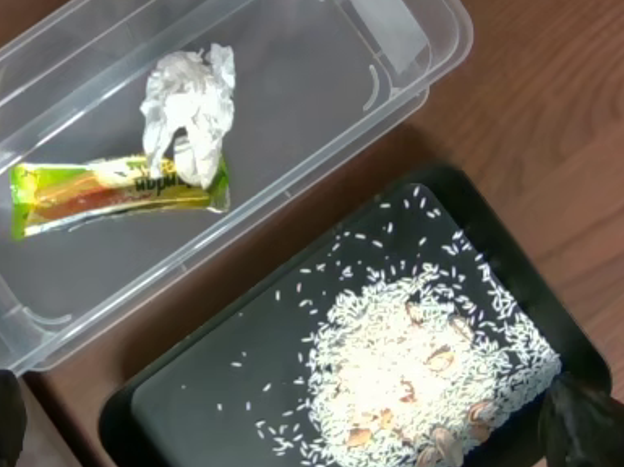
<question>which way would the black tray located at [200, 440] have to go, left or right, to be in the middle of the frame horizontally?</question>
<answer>right</answer>
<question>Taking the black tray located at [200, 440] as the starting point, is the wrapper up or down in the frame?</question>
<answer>up</answer>
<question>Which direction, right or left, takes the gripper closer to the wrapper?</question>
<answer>left</answer>
